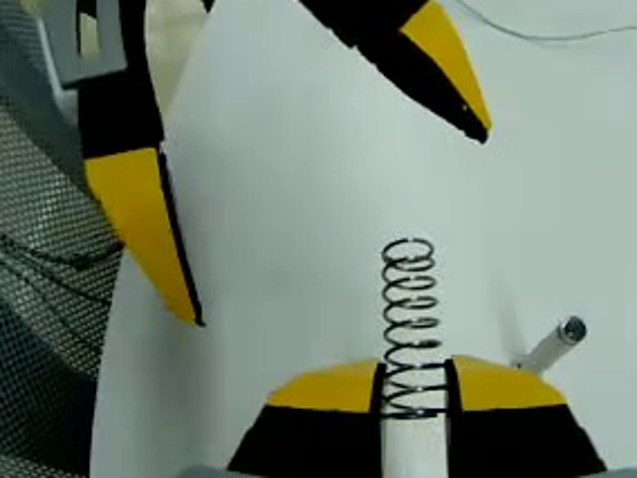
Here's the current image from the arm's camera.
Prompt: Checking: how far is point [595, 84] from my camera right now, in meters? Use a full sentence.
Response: Relative to the camera, point [595, 84] sits at a depth of 0.326m.

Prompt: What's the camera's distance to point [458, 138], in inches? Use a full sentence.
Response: Looking through the camera, point [458, 138] is about 11.6in away.

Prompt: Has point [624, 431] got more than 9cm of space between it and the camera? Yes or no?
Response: Yes

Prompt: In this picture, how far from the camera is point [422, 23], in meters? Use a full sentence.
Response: Measured from the camera, point [422, 23] is 0.136m away.

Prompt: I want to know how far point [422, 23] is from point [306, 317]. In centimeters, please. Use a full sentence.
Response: Measured point to point, point [422, 23] and point [306, 317] are 14.9cm apart.

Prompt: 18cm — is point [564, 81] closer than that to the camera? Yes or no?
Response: No

